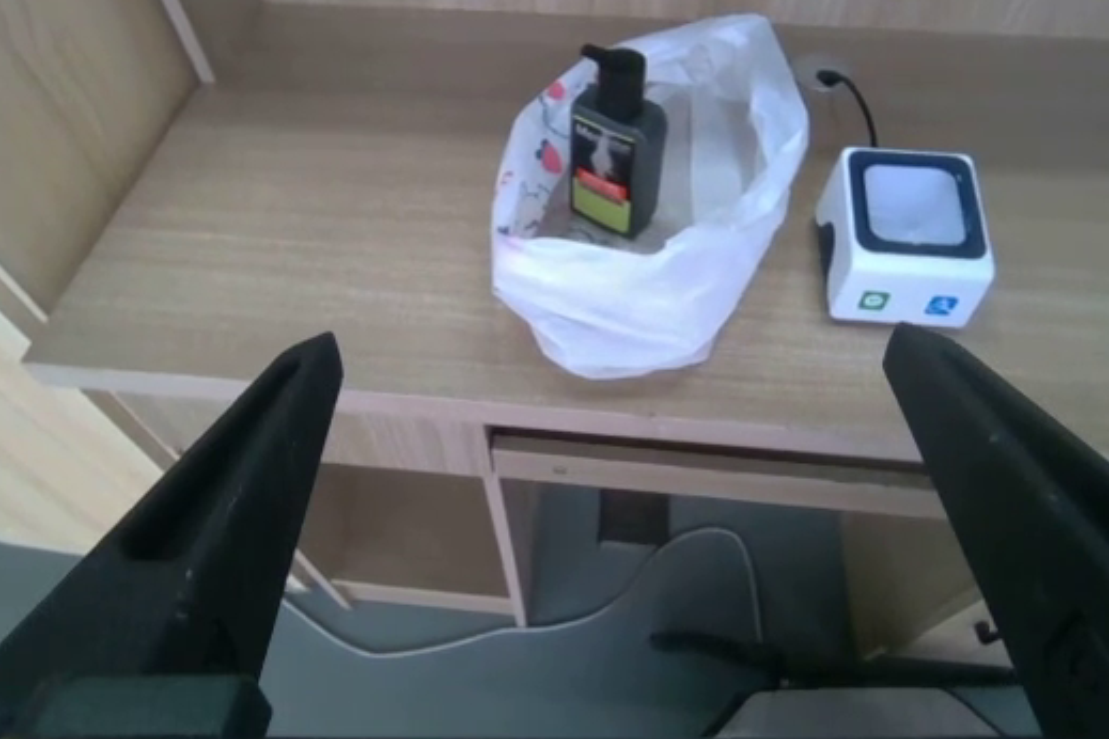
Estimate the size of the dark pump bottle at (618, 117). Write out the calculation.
Physical span ≈ 12.7 cm
Endpoints: (607, 227), (626, 51)
Span in the image = √((626 - 607)² + (227 - 51)²) = 177 px
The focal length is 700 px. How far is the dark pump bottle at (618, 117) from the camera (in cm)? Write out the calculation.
Depth = focal length × physical span / span in the image = 700 × 12.7 / 177 = 50.2 cm
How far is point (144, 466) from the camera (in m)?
0.706
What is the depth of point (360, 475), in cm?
104.9
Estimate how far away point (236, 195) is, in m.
0.565
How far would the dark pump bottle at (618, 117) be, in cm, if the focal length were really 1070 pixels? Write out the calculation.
Depth = focal length × physical span / span in the image = 1070 × 12.7 / 177 = 76.8 cm
